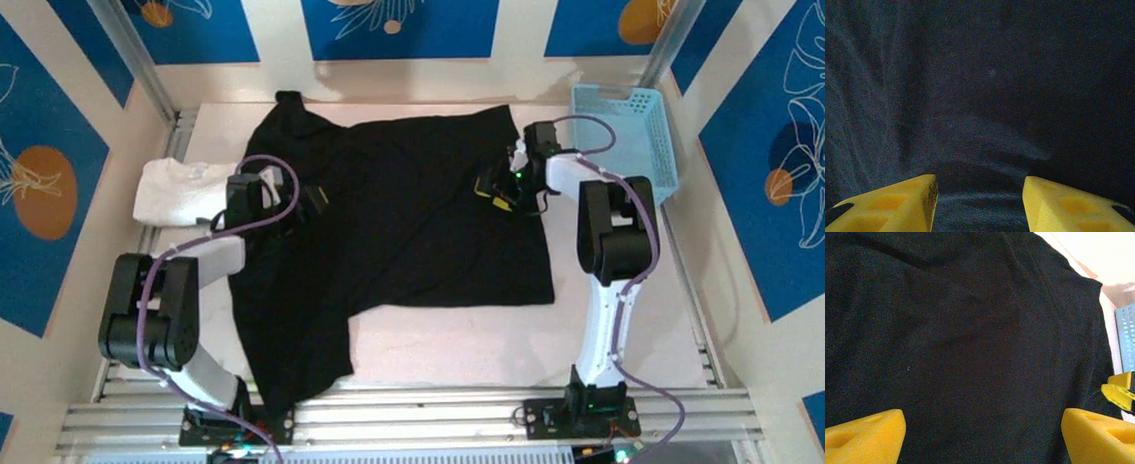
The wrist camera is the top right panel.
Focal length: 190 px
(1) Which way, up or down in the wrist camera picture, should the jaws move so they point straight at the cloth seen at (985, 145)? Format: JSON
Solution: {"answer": "up"}
